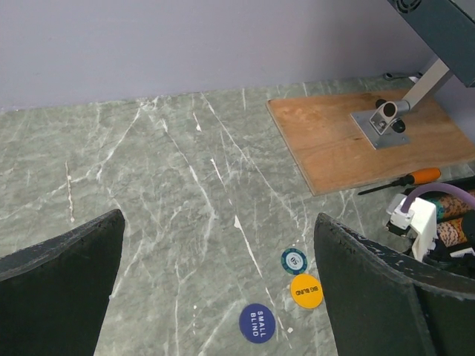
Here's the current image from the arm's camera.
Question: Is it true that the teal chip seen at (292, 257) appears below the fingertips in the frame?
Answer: Yes

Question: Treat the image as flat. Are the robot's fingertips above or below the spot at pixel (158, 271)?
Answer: Above

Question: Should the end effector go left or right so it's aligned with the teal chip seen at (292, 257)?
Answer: Right

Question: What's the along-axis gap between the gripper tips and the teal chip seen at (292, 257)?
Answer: 5.1 in

